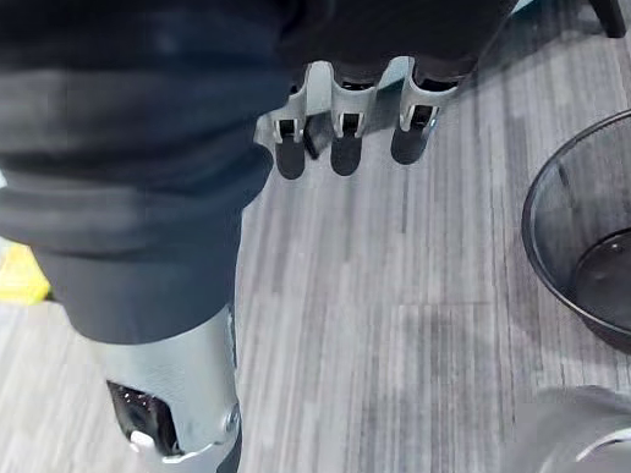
- the point at (445, 445) depth: 56.1 cm
- 3D distance between the point at (489, 16) and the point at (445, 445): 62.8 cm
- the point at (17, 362) depth from viewpoint: 161.7 cm
- the point at (108, 457) depth value: 101.3 cm
- the point at (108, 457) ↔ the point at (504, 11) distance: 131.6 cm
- lens-to-point at (489, 16) distance: 6.4 cm
